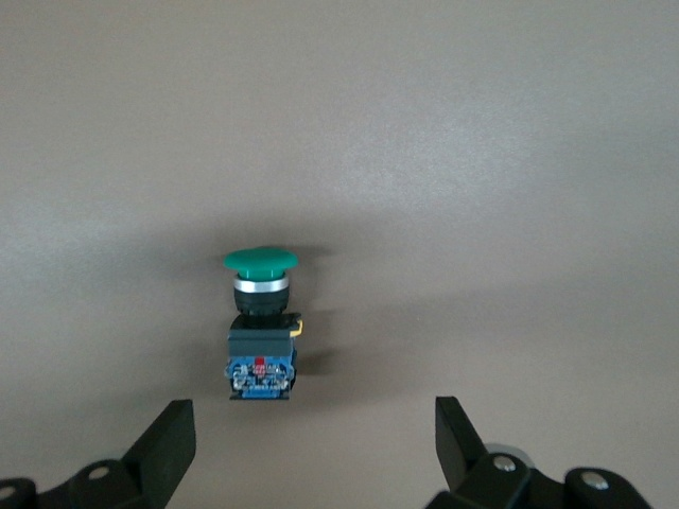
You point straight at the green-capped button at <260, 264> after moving 3 centimetres to the left and 5 centimetres up.
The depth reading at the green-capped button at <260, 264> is 22 centimetres.
